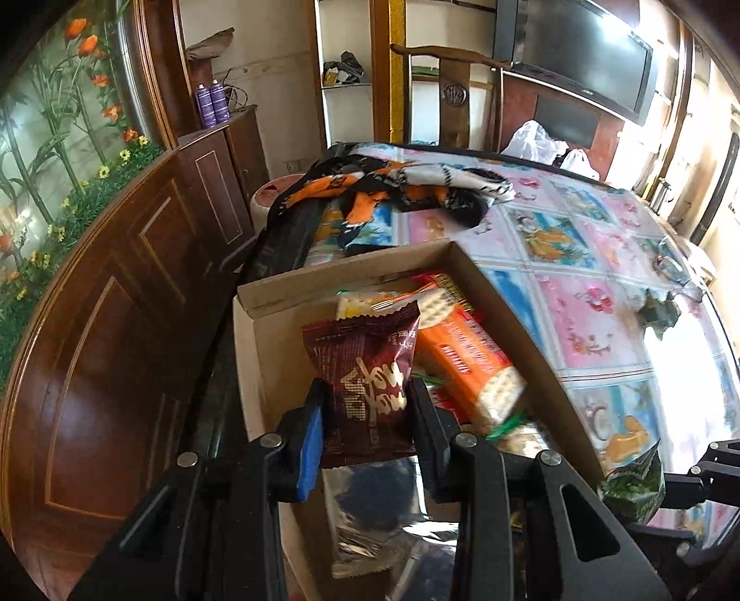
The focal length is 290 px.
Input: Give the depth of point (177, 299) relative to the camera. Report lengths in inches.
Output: 36.4 inches.
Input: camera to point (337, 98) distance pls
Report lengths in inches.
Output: 43.1 inches.
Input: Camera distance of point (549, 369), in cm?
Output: 17.8 centimetres.
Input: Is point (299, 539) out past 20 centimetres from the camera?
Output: No.
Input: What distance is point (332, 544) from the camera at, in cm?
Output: 13.3 centimetres.
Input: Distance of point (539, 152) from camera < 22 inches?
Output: No.
